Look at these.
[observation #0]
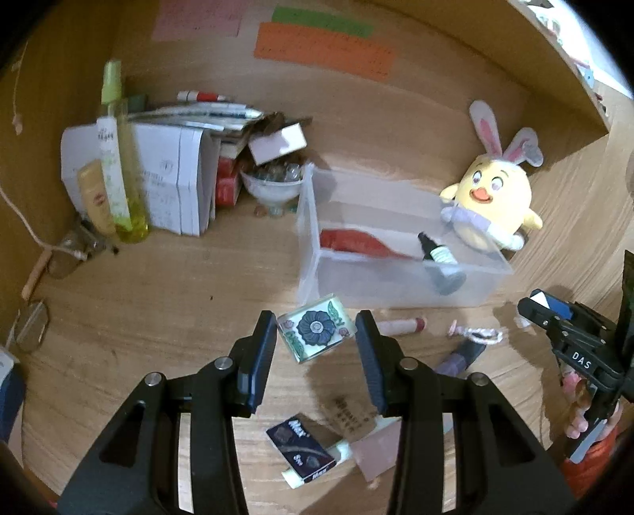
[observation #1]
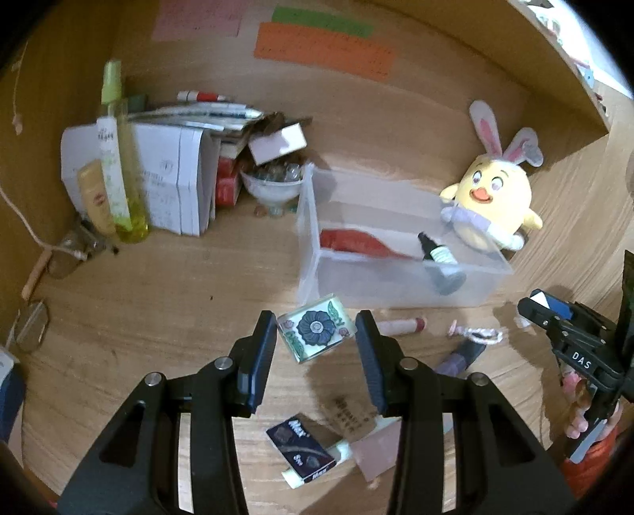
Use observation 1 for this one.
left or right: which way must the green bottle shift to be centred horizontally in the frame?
Right

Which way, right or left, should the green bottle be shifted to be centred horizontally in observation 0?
Right

